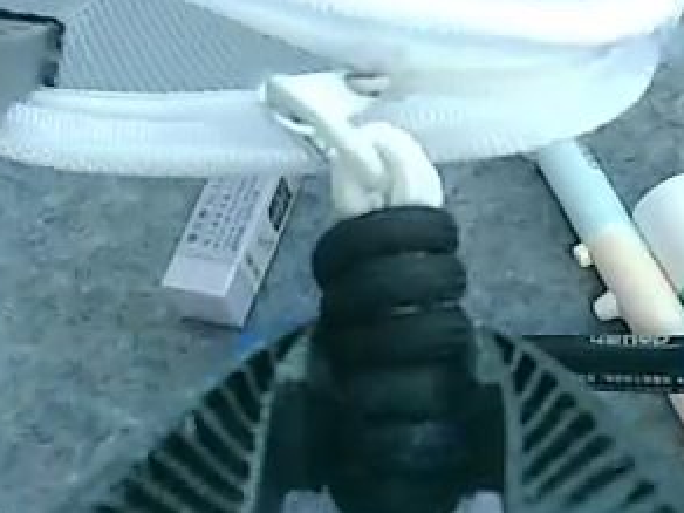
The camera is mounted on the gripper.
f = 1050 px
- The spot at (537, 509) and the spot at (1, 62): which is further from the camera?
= spot at (1, 62)
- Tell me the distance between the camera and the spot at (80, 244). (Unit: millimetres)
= 257
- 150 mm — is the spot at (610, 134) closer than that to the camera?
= nope
